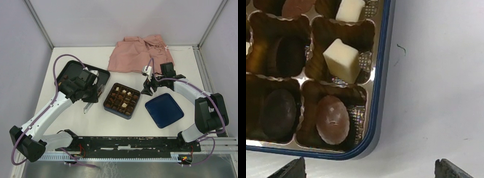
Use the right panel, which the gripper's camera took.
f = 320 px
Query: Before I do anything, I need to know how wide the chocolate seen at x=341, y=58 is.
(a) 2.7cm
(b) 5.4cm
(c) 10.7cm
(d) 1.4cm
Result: (a)
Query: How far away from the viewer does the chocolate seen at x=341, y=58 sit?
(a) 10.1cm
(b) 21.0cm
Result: (b)
